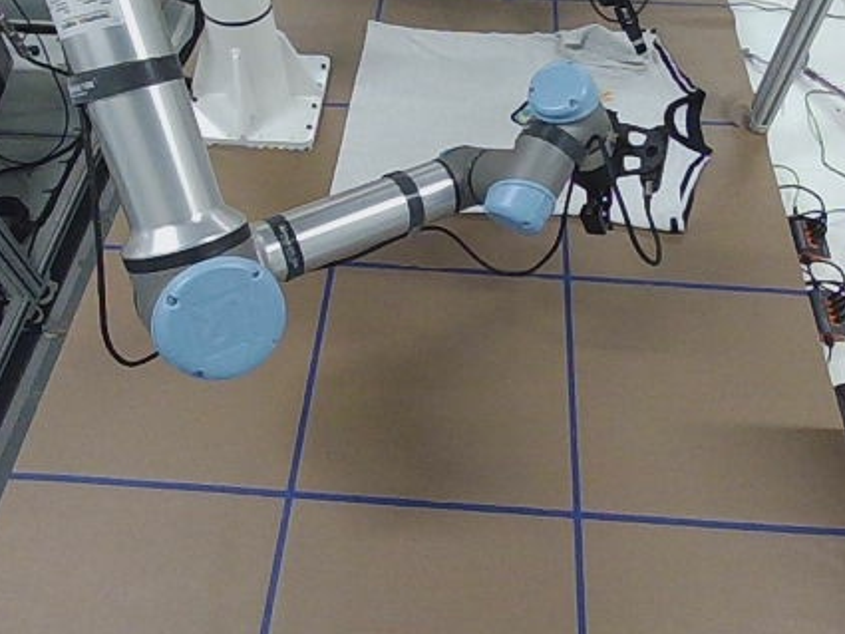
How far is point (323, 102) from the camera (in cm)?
146.7
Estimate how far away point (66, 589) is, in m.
0.953
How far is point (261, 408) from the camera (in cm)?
110.0
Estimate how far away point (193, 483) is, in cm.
103.1
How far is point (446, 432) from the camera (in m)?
1.078
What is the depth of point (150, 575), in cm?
96.1
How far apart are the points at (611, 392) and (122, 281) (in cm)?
81.7
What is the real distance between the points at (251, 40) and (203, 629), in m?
0.951
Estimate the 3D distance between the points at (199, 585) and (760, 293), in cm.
96.7
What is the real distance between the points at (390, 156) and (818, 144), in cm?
92.3
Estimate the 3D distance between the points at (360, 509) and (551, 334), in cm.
40.6
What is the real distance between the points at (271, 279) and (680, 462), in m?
0.690
